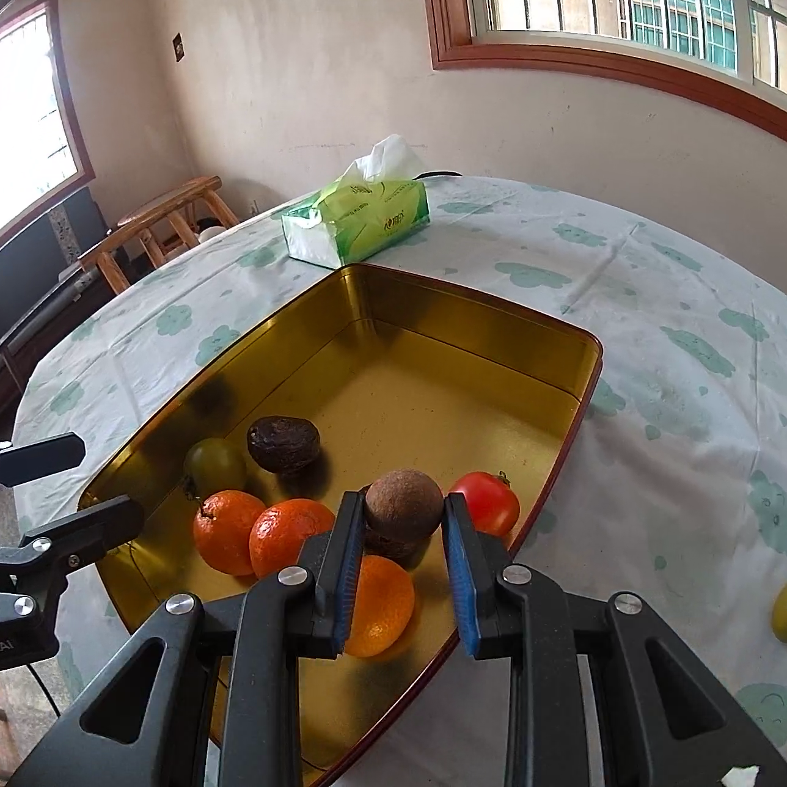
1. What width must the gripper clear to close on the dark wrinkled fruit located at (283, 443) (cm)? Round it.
4 cm
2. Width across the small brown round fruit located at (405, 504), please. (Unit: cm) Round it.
2 cm
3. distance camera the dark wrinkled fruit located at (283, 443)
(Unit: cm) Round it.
18 cm
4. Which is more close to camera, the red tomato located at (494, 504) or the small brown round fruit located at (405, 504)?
The small brown round fruit
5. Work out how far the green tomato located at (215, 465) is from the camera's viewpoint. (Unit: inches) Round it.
7 in
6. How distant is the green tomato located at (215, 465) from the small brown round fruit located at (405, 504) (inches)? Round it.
4 in
